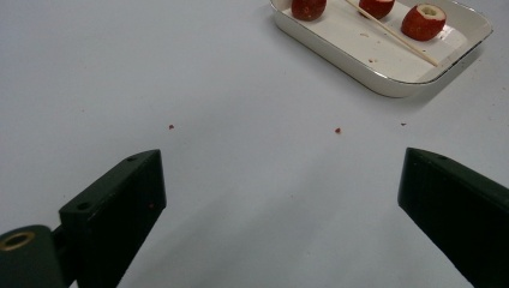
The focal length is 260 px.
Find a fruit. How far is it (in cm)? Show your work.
Location: (423, 24)
Edge pixels: (407, 14), (440, 30)
Apparent span = √((440 - 407)² + (30 - 14)²) = 37 px
Actual span ≈ 3.0 cm
Depth = focal length · actual span / apparent span = 260 · 3.0 / 37 = 21.1 cm
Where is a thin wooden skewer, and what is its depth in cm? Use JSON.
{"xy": [366, 15], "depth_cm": 23.0}
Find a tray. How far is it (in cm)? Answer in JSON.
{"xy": [341, 35], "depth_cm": 22.0}
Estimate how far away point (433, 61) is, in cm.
20.4
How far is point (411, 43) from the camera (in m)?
0.215
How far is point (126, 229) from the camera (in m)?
0.069
